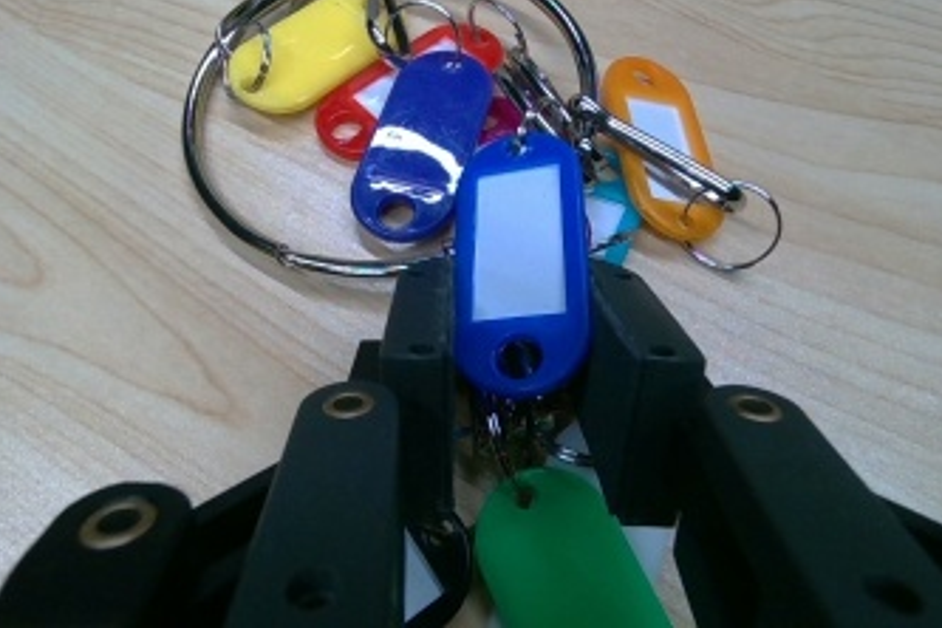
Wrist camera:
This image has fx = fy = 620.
* **the blue tag at pixel (437,106) range from camera:** 0.126 m
* **the yellow tag at pixel (321,43) estimated length:** 0.032 m
* **the blue tag at pixel (437,106) ↔ the yellow tag at pixel (321,43) distance:** 0.033 m
